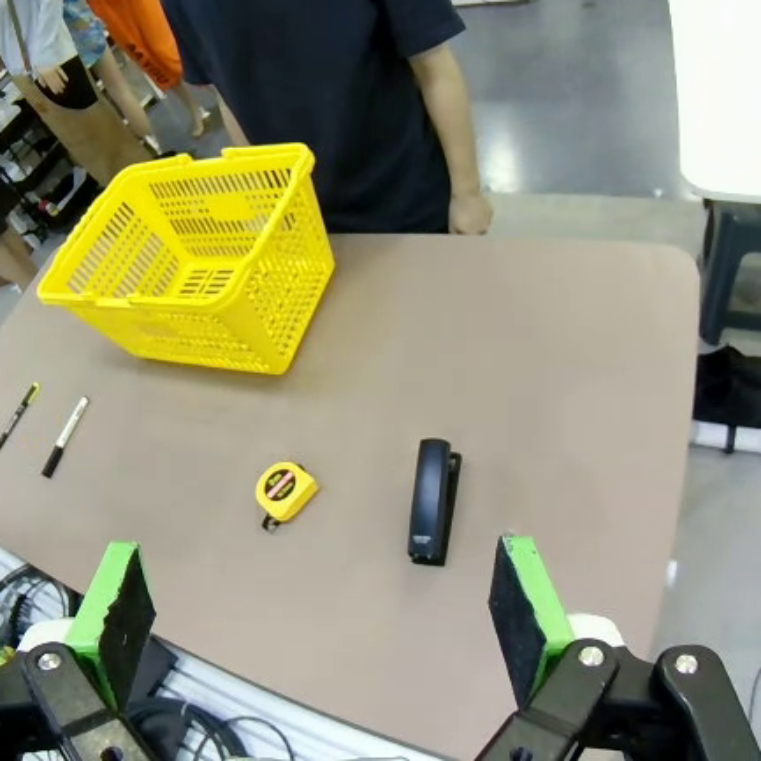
When adding a border on one side to centre the basket at (188, 260), which side is left without a border, left or right?

right

When grasped by the same hand, would the basket at (188, 260) stick out less far from the fingers than the stapler at (433, 498)?

no

Assuming grippers parked at each side edge of the image and the closer one picks things up, will the left gripper pick up the basket at (188, 260)?

yes

Scanned at equal distance, which of the stapler at (433, 498) or the basket at (188, 260) would fill more pixels of a time-of-flight sensor's image?

the basket

If y increases upward from the bottom of the image, is the y of the stapler at (433, 498) minus the y of the person at (329, 41) positive or negative?

negative

